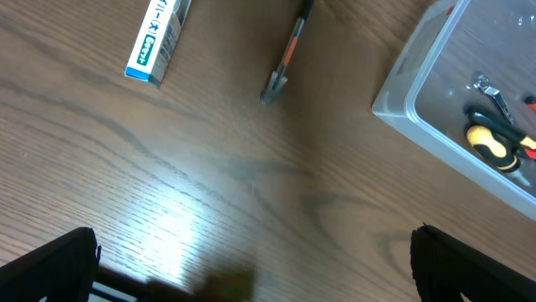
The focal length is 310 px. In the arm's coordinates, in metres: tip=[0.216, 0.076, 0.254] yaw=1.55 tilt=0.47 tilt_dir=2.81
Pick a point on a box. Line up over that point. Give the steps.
Box: pixel (162, 24)
Where the gripper would land: (226, 159)
Error right in the image ≈ -0.061 m
Error up in the image ≈ 0.129 m
Image right, in the arm's axes = (cos(yaw), sin(yaw)) = (cos(1.55), sin(1.55)) = (0.021, 1.000)
Image up, in the arm's axes = (-sin(yaw), cos(yaw)) = (-1.000, 0.021)
Move = error right · image right + error up · image up = -0.061 · (0.021, 1.000) + 0.129 · (-1.000, 0.021) = (-0.130, -0.058) m
Target = tip + move = (0.216, 0.076) + (-0.130, -0.058) = (0.086, 0.018) m
Distance to move = √((-0.130)² + (-0.058)²) = 0.142 m
Lined up already (within 0.02 m)? 0.142 ≥ 0.02, so no
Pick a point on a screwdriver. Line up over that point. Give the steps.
Screwdriver: pixel (491, 149)
Where the gripper would land: (226, 159)
Error right in the image ≈ 0.335 m
Error up in the image ≈ 0.012 m
Image right, in the arm's axes = (cos(yaw), sin(yaw)) = (cos(1.55), sin(1.55)) = (0.021, 1.000)
Image up, in the arm's axes = (-sin(yaw), cos(yaw)) = (-1.000, 0.021)
Move = error right · image right + error up · image up = 0.335 · (0.021, 1.000) + 0.012 · (-1.000, 0.021) = (-0.005, 0.335) m
Target = tip + move = (0.216, 0.076) + (-0.005, 0.335) = (0.211, 0.411) m
Distance to move = √((-0.005)² + 0.335²) = 0.335 m
Lined up already (within 0.02 m)? 0.335 ≥ 0.02, so no
